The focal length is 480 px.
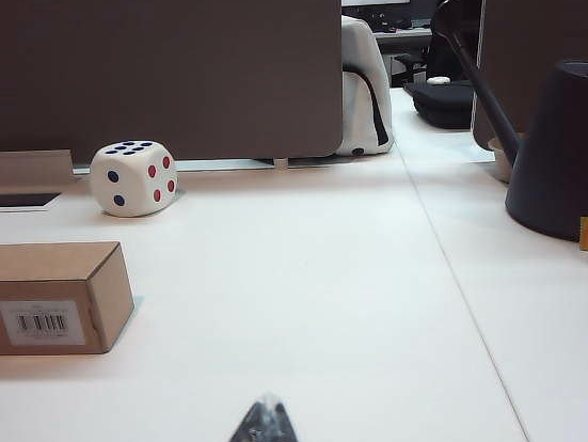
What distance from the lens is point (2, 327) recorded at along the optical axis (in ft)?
1.253

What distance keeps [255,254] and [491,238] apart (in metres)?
0.258

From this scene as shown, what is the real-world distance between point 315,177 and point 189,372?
42.9 centimetres

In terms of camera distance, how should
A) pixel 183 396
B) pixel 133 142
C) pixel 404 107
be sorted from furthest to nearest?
1. pixel 404 107
2. pixel 133 142
3. pixel 183 396

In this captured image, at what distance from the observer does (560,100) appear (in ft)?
1.610

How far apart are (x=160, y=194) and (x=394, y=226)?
30.5 centimetres

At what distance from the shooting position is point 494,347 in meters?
0.364

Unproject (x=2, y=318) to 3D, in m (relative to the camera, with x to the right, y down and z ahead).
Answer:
(-0.220, 0.074, 0.379)

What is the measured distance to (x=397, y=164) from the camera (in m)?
0.770

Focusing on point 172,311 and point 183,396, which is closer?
point 183,396

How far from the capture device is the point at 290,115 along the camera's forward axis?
0.738m

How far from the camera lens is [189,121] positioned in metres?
0.753

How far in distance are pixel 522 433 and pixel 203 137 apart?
1.987 feet

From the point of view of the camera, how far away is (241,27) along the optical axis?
2.250ft

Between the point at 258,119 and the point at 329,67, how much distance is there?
13.1 cm

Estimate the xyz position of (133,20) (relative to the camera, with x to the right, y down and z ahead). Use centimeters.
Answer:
(-22.5, -28.1, 69.2)

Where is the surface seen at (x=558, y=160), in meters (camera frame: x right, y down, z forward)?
(0.277, -0.063, 0.499)

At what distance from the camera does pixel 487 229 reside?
1.789 feet

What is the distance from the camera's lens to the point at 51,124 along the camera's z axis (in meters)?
0.769

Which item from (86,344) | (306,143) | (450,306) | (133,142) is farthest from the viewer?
(306,143)

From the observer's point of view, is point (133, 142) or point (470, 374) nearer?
point (470, 374)

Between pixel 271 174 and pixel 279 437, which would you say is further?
pixel 271 174

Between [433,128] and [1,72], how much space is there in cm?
74.9
